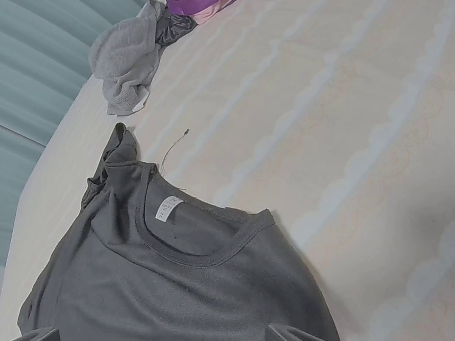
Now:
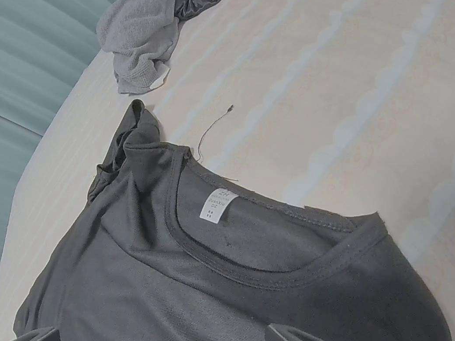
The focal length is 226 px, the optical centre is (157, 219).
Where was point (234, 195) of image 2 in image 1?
[179, 201]
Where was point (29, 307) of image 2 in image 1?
[31, 302]
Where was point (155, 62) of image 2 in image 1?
[137, 87]
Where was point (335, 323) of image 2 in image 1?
[240, 292]
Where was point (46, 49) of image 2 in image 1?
[46, 64]
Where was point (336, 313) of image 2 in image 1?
[241, 284]
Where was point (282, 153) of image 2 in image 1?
[216, 168]
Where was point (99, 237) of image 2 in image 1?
[89, 238]
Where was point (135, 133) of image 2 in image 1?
[115, 153]
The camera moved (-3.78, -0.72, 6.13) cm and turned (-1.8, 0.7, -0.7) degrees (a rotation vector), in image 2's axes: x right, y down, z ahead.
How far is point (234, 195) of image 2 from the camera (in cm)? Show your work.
Match in image 1: (179, 201)
Lens distortion: small
Corrected for the turn = (179, 201) rotated by (1.8, -0.7, 0.7) degrees = (177, 194)
Parallax in x = 177 - 234 = -57 px
Pixels from centre = 177 - 157 = 20 px
Depth = (focal length * move right - pixels from centre * move ahead) / parallax = (226 * (-3.78) - 20 * 6.13) / (-57) = (-854.28 - 122.6) / (-57) = -976.88 / (-57) = 17.1 cm
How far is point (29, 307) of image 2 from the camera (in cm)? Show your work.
Match in image 1: (31, 302)
Lens distortion: too large to triangulate
Depth by eye ~ 41.5 cm
